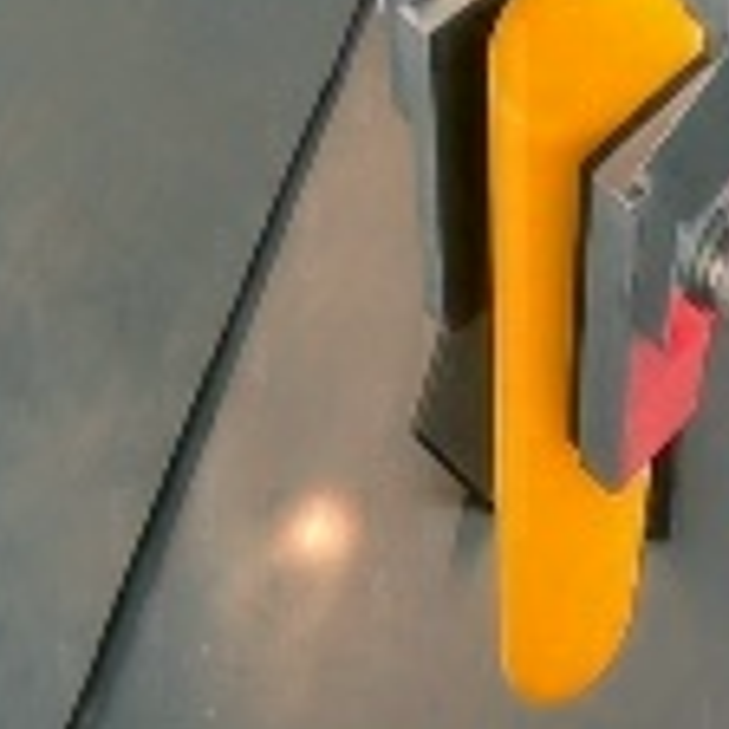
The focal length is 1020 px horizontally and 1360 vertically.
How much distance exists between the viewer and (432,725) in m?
0.390

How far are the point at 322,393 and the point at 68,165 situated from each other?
137mm

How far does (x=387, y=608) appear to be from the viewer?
423 mm

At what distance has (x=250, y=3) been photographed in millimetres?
590

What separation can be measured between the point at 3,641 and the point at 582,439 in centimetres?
33.1

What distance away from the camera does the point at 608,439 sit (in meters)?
0.139

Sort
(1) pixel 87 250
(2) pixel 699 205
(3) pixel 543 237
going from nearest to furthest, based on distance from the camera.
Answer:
(2) pixel 699 205 → (3) pixel 543 237 → (1) pixel 87 250

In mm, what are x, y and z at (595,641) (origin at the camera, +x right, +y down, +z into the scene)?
(44, 39, 187)

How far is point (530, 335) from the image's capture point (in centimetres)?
14.3

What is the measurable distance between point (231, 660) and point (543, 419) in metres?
0.300

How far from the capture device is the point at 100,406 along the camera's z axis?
18.48 inches

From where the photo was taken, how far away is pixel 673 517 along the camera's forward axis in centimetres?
41.3

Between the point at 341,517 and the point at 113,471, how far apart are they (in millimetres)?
100

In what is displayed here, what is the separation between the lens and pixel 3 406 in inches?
17.55

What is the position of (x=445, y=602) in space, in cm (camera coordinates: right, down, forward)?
(3.4, 7.4, 41.7)

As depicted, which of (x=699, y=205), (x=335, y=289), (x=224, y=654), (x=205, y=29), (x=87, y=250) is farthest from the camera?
(x=205, y=29)

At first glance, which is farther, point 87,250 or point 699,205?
point 87,250

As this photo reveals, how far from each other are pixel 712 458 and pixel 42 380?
0.289 m

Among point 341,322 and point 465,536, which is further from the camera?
point 341,322

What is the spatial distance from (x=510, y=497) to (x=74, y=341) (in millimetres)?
341

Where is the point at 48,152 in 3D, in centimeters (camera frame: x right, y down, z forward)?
(-14.0, -6.9, 49.3)

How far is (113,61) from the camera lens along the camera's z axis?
527 millimetres
